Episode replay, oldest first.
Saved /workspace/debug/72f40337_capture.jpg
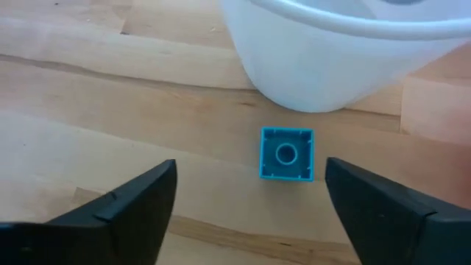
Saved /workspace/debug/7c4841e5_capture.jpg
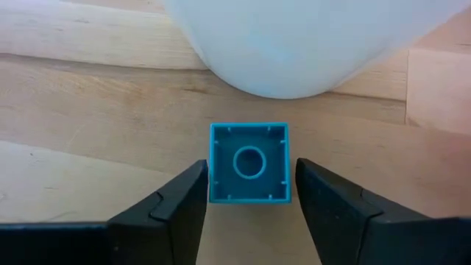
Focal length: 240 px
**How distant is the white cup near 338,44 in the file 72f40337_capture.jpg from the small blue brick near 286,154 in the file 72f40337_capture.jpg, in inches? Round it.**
roughly 3 in

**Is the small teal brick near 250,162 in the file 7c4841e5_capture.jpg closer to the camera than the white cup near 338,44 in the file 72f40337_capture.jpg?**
no

